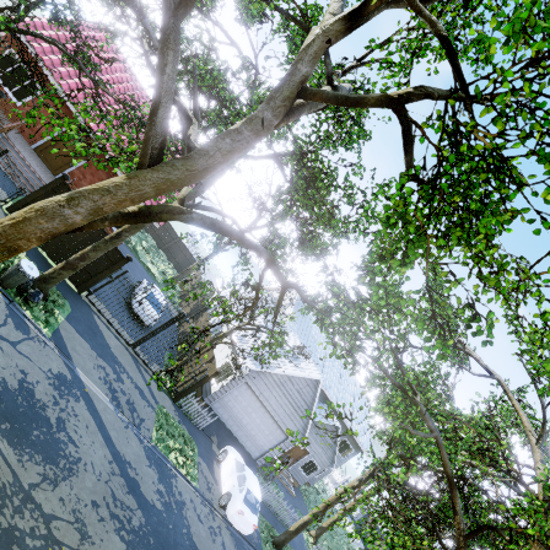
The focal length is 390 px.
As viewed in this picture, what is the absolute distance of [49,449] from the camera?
10174 mm

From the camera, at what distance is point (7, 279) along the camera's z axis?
12.8 metres

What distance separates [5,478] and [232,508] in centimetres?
1035

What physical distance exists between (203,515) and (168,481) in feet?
7.27

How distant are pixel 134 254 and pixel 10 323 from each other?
58.9 ft

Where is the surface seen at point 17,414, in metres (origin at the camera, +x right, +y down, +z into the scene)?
(-6.28, 3.47, 10.00)

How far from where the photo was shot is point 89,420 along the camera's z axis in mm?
12442

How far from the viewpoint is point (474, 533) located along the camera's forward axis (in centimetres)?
876

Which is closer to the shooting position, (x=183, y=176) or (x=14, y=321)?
(x=183, y=176)

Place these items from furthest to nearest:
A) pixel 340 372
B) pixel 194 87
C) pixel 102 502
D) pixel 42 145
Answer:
1. pixel 340 372
2. pixel 42 145
3. pixel 102 502
4. pixel 194 87

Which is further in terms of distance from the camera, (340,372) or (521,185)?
(340,372)

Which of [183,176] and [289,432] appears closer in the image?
[183,176]

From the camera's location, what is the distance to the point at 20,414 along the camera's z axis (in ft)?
33.1

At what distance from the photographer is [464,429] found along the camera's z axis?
10.9 meters

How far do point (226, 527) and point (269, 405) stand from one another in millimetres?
7254

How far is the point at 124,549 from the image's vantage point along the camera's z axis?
10.2m

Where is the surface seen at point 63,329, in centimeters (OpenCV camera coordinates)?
(-740, 199, 1439)

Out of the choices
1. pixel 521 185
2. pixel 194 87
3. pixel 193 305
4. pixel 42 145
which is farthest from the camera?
pixel 193 305

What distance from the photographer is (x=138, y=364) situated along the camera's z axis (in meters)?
18.2

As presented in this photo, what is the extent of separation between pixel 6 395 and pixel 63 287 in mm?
6884

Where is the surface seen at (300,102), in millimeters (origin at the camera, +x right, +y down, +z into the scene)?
(422, -2671, 6292)

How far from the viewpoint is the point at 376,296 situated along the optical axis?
5.80 m

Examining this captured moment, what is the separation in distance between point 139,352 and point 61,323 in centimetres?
507
